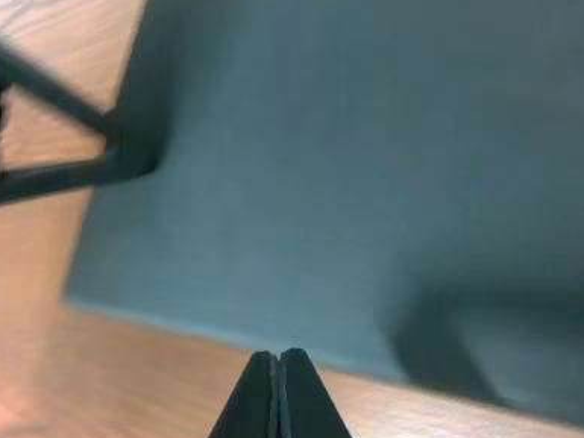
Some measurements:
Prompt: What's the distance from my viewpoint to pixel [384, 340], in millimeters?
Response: 119 millimeters

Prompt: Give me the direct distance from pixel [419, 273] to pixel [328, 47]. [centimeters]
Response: 8.0 centimeters

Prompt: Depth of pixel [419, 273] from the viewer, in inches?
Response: 4.7 inches

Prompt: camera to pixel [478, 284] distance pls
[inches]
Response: 4.3 inches

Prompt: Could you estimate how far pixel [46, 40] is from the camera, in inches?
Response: 20.3 inches

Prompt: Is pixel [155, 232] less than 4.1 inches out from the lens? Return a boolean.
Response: False

